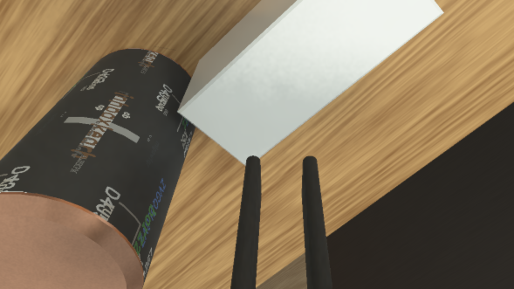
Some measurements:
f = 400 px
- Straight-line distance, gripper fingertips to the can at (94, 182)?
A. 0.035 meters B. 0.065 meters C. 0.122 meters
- B
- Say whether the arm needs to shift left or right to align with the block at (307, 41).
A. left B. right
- B
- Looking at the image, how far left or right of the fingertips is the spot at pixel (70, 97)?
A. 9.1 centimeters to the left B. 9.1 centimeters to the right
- A
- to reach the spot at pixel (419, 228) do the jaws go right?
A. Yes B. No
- A
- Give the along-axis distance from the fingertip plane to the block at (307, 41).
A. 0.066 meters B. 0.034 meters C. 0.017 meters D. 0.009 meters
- A
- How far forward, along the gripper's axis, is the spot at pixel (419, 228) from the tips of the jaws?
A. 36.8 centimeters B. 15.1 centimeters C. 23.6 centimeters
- C
